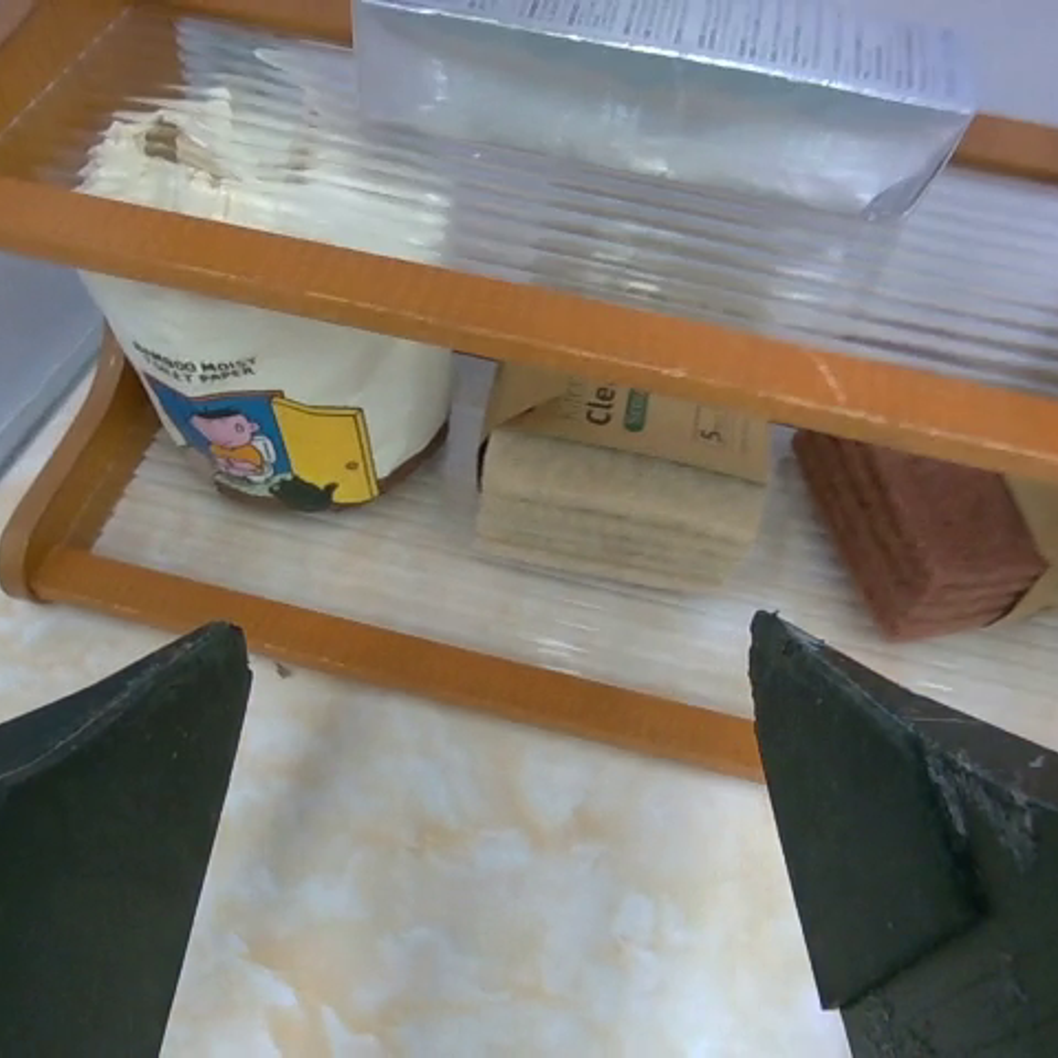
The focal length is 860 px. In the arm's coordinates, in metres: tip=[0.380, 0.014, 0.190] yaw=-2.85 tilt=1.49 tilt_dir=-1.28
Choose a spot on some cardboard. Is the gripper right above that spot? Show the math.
Cardboard: pixel (536, 402)
Spot straight below the gripper: (457, 885)
Error right in the picture ≈ 0.020 m
Error up in the picture ≈ 0.140 m
Picture right, in the arm's axes = (cos(yaw), sin(yaw)) = (cos(-2.85), sin(-2.85)) = (-0.958, -0.287)
Picture up, in the arm's axes = (-sin(yaw), cos(yaw)) = (0.287, -0.958)
Move = error right * picture right + error up * picture up = 0.020 * (-0.958, -0.287) + 0.140 * (0.287, -0.958) = (0.021, -0.140) m
Target = tip + move = (0.380, 0.014) + (0.021, -0.140) = (0.401, -0.126) m
Distance to move = sqrt(0.021^2 + (-0.140)^2) = 0.142 m
Lined up (within 0.02 m)? 0.142 >= 0.02, so no
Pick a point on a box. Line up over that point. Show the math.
Box: pixel (801, 100)
Spot straight below the gripper: (457, 885)
Error right in the picture ≈ 0.077 m
Error up in the picture ≈ 0.150 m
Picture right, in the arm's axes = (cos(yaw), sin(yaw)) = (cos(-2.85), sin(-2.85)) = (-0.958, -0.287)
Picture up, in the arm's axes = (-sin(yaw), cos(yaw)) = (0.287, -0.958)
Move = error right * picture right + error up * picture up = 0.077 * (-0.958, -0.287) + 0.150 * (0.287, -0.958) = (-0.031, -0.166) m
Target = tip + move = (0.380, 0.014) + (-0.031, -0.166) = (0.349, -0.152) m
Distance to move = sqrt((-0.031)^2 + (-0.166)^2) = 0.169 m
Already lined up (within 0.02 m)? 0.169 >= 0.02, so no
